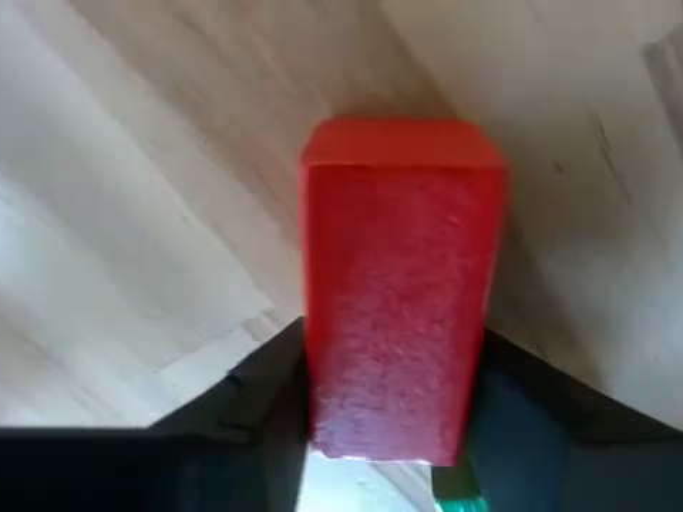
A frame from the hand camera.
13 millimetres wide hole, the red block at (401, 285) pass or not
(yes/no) no
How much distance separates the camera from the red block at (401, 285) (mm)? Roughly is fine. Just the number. 75
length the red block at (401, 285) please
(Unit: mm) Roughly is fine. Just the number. 68
